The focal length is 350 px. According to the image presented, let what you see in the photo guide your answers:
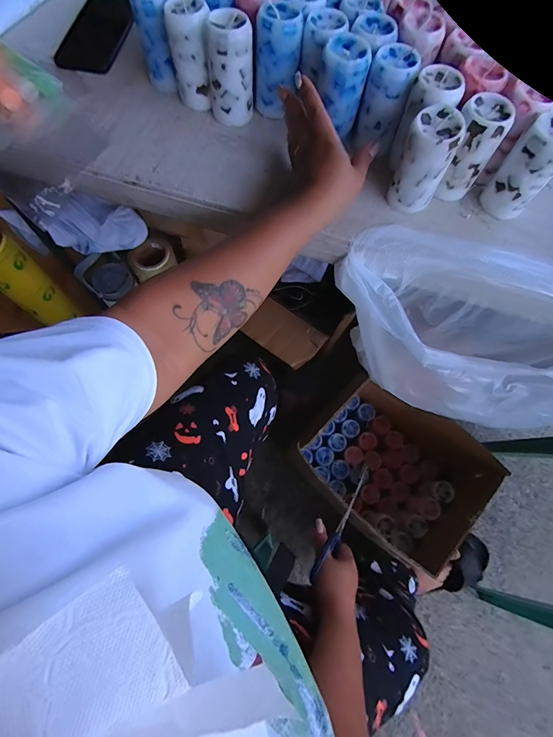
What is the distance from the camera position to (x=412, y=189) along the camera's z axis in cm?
38.3

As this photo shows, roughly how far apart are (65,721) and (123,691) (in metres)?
0.01

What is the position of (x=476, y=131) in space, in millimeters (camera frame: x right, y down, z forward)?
(198, -234, 351)

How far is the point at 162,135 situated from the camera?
44.3 cm

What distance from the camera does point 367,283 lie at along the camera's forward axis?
16.51 inches

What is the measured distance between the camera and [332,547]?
50.2 cm

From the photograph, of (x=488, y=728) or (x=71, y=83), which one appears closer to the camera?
(x=71, y=83)

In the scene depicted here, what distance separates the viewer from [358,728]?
0.36 meters

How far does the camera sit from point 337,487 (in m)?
0.93

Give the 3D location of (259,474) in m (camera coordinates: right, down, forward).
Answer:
(-0.050, 0.305, 1.022)

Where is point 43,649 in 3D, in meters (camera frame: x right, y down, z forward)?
(-0.065, 0.079, 0.099)

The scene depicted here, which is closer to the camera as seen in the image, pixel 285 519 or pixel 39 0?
pixel 39 0

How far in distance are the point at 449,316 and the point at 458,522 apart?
1.582 feet

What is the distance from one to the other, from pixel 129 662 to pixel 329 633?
0.40 meters

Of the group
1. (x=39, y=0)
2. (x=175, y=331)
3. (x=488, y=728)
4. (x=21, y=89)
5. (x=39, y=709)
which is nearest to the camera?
(x=39, y=709)

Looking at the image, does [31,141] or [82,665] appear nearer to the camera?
[82,665]

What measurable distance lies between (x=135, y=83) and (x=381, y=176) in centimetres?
35.3

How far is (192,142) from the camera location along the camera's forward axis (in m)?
0.44

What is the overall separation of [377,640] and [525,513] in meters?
0.80

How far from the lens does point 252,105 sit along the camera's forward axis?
17.90 inches

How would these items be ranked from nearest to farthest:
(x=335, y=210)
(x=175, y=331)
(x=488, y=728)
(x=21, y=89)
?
1. (x=175, y=331)
2. (x=335, y=210)
3. (x=21, y=89)
4. (x=488, y=728)

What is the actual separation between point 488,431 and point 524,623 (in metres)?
0.50

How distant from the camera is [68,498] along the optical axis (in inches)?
7.02
